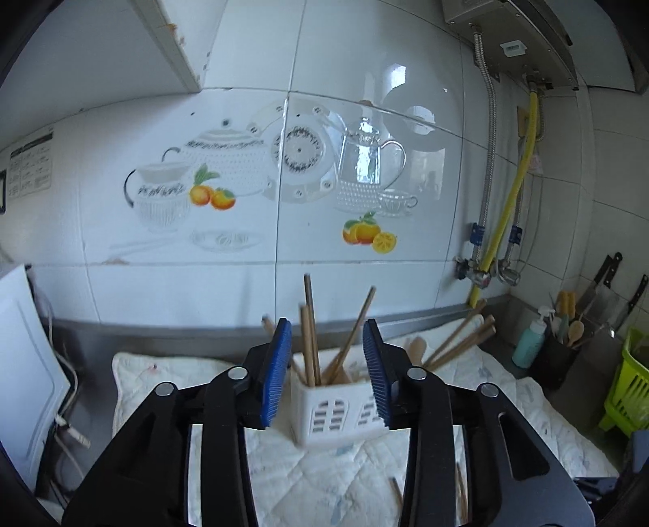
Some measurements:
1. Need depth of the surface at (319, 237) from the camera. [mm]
372 millimetres.
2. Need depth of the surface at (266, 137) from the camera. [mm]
301 millimetres.
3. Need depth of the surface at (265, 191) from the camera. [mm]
325 millimetres.
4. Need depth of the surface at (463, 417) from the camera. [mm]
62 millimetres.
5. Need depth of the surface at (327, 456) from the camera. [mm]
271 millimetres.
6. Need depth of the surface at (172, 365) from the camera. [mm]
320 millimetres.
